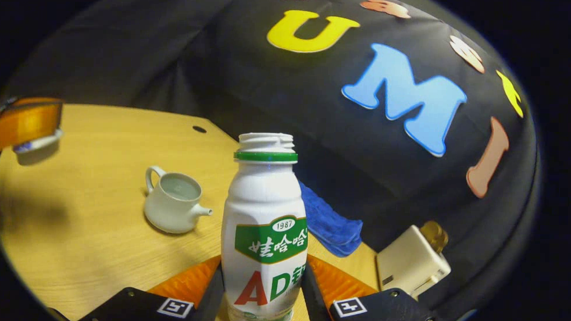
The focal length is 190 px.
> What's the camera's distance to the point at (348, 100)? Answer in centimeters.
About 51.4 cm
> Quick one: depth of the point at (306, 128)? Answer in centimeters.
About 58.2 cm
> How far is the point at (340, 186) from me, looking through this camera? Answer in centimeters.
About 54.7 cm
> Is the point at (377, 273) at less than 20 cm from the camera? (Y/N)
N
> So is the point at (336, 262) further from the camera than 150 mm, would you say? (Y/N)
Y
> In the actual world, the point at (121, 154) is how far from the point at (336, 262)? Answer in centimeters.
About 52.8 cm
